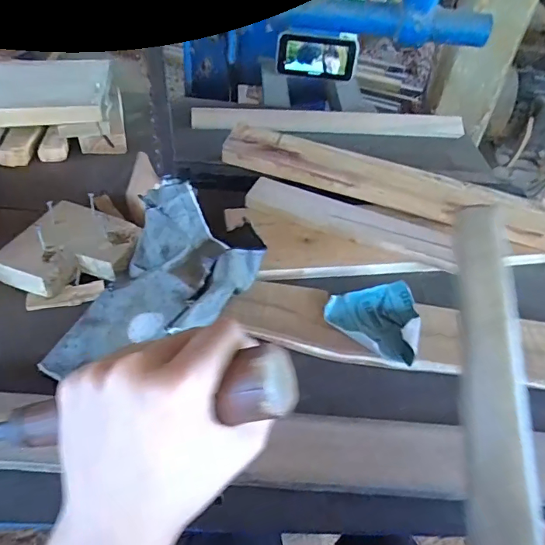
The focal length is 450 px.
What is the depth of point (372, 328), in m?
0.40
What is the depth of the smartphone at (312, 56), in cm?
85.7
